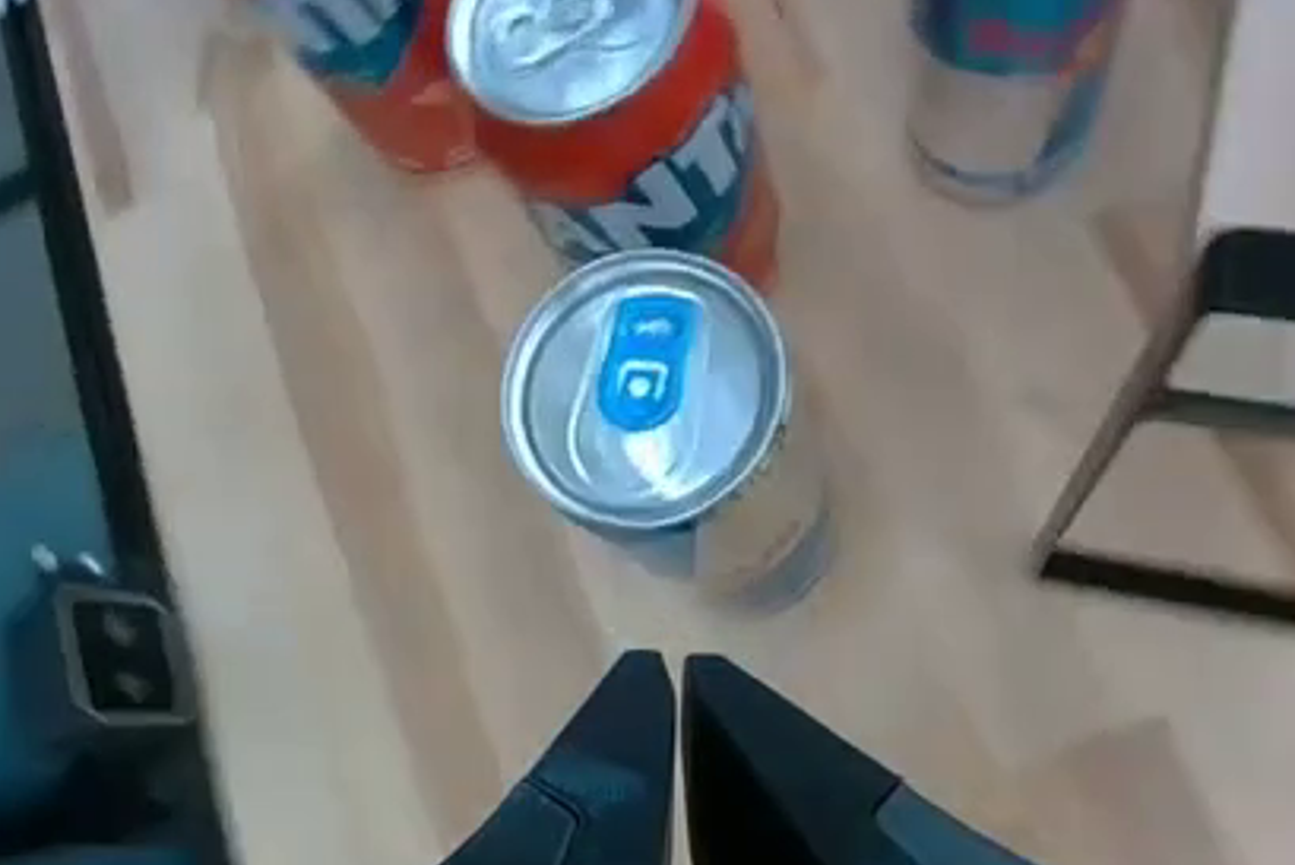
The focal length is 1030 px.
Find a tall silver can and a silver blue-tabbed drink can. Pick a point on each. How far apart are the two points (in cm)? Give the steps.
Tall silver can: pixel (653, 426), depth ≈ 18.2 cm
Silver blue-tabbed drink can: pixel (1014, 26), depth ≈ 22.7 cm
Offset in the image plane ≈ 12.5 cm
Depth offset = 22.7 - 18.2 = 4.5 cm
Distance = √(offset in the image plane² + depth offset²) = √(12.5² + 4.5²) = 13.3 cm
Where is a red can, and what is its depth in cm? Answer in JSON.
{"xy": [590, 52], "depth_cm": 21.3}
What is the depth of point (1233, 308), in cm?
11.6
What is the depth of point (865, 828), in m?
0.068
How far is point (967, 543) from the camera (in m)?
0.287
